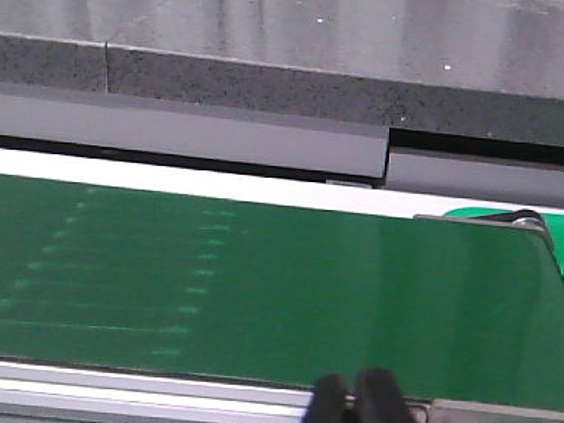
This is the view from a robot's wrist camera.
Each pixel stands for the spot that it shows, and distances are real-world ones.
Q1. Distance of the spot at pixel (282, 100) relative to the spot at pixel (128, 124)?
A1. roughly 12.8 cm

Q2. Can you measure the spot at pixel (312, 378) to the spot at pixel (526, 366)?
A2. roughly 8.9 cm

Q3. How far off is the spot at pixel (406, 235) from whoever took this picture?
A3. roughly 38.0 cm

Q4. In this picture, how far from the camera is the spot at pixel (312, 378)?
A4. roughly 27.8 cm

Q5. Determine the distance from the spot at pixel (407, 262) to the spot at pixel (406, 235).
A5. roughly 2.7 cm

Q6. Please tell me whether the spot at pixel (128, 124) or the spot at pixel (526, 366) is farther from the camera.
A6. the spot at pixel (128, 124)

